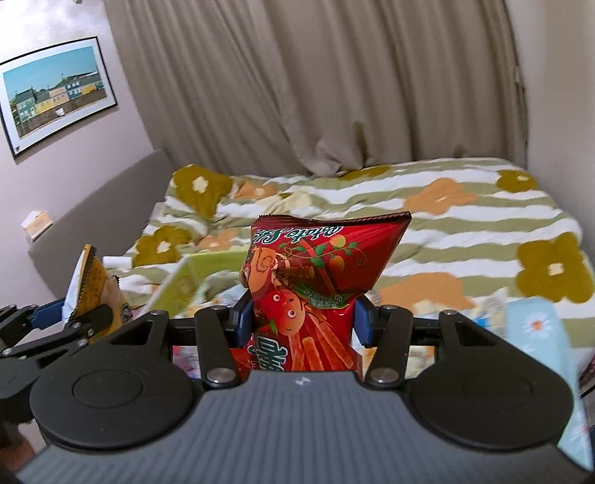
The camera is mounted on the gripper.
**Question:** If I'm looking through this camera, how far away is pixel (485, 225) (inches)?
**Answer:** 30.0 in

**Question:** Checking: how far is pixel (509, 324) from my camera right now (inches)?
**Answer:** 12.7 in

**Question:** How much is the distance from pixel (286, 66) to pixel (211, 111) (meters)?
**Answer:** 0.535 m

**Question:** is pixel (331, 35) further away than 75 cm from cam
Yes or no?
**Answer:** yes

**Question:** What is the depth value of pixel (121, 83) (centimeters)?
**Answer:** 130.5 cm

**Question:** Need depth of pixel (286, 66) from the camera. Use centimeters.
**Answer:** 115.4 cm

